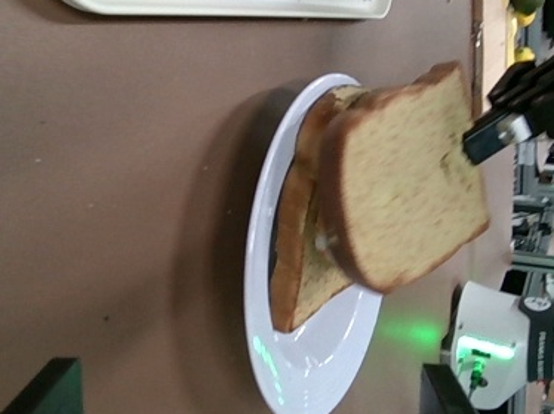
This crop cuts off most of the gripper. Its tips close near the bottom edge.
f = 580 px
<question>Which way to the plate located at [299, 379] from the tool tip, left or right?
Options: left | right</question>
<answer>right</answer>
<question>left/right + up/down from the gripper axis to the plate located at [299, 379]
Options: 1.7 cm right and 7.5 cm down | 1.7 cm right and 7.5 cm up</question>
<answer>1.7 cm right and 7.5 cm down</answer>
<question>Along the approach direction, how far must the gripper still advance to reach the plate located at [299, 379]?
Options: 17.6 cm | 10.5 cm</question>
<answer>17.6 cm</answer>
